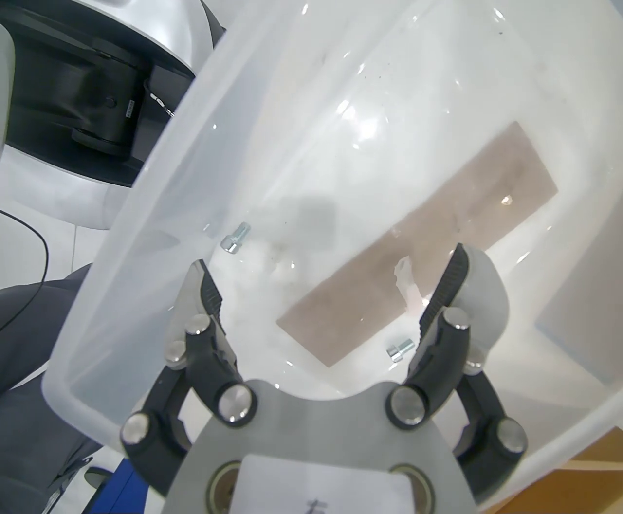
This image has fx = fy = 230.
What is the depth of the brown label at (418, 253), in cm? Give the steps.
Real size ≈ 21.5 cm
Edge pixels: (305, 348), (537, 155)
Size in the image = √((537 − 305)² + (348 − 155)²) = 302 px
Distance = focal length × real size ÷ size in the image = 230 × 21.5 ÷ 302 = 16.4 cm
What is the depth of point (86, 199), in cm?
47.0
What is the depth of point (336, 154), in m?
0.15
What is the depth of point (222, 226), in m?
0.16
